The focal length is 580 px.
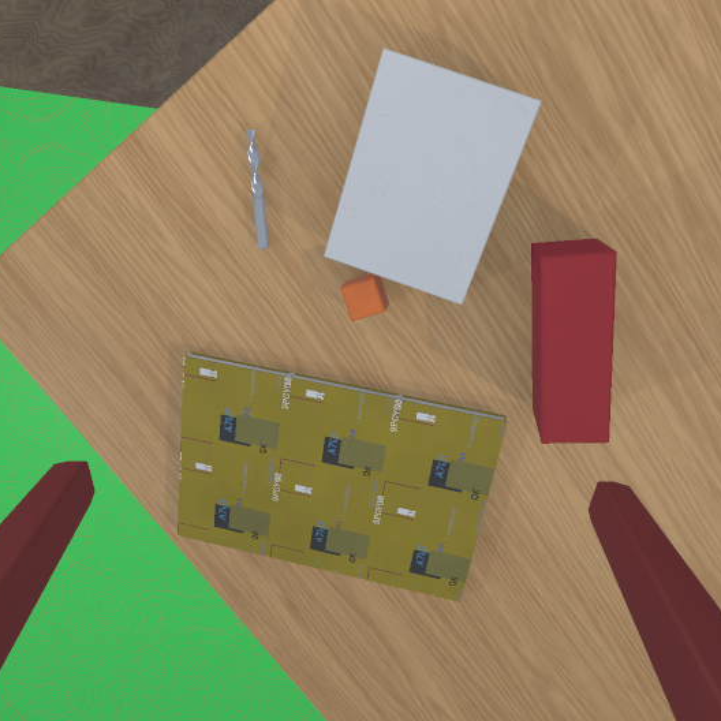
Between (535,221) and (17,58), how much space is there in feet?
2.00

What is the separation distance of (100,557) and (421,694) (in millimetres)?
1509

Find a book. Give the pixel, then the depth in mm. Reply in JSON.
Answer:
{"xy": [333, 474], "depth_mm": 447}

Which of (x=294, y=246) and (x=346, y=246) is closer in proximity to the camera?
(x=346, y=246)

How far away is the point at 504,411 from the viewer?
41.6 centimetres

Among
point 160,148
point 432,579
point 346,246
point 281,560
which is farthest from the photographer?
point 281,560

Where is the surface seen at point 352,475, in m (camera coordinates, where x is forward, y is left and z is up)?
(0.444, 0.006, -0.089)

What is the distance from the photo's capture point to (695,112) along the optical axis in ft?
1.09

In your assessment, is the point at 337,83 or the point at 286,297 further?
the point at 286,297

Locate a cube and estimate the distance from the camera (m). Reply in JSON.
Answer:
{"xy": [365, 297], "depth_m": 0.380}

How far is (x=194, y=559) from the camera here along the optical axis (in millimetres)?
513

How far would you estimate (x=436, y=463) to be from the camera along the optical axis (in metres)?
0.43

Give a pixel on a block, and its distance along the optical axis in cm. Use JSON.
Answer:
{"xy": [572, 339], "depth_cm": 33.3}

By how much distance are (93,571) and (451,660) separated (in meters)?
1.59

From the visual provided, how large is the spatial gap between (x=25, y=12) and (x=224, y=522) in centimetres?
54.2

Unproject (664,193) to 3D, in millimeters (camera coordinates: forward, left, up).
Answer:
(350, -186, 102)

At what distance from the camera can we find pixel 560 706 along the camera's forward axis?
498mm

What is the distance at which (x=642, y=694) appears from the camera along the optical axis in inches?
18.84

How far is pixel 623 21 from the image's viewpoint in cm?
32.5

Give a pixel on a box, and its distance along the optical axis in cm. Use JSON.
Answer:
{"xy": [428, 175], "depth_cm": 33.4}

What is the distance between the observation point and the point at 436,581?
1.521 ft
